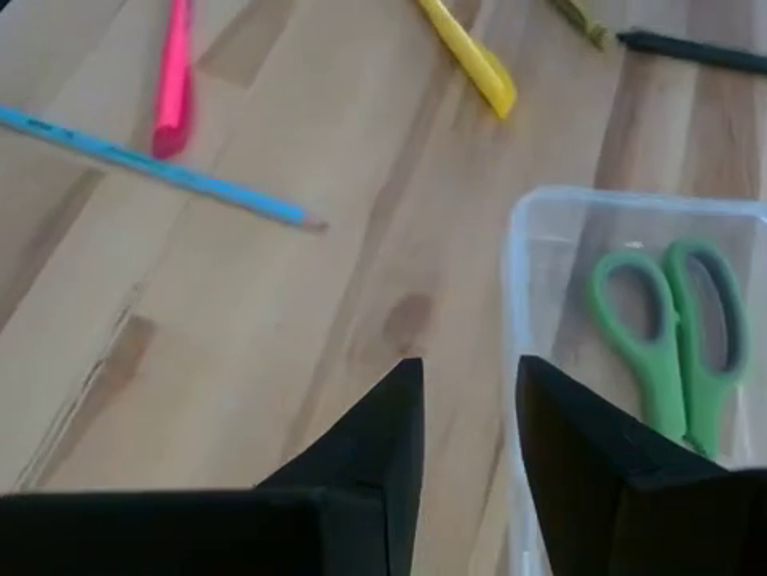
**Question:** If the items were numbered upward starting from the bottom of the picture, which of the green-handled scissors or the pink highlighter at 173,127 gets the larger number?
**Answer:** The pink highlighter

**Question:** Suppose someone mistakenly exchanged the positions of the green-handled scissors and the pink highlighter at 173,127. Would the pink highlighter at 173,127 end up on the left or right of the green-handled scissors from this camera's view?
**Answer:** Right

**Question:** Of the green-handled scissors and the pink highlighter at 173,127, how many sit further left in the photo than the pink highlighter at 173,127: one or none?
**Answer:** None

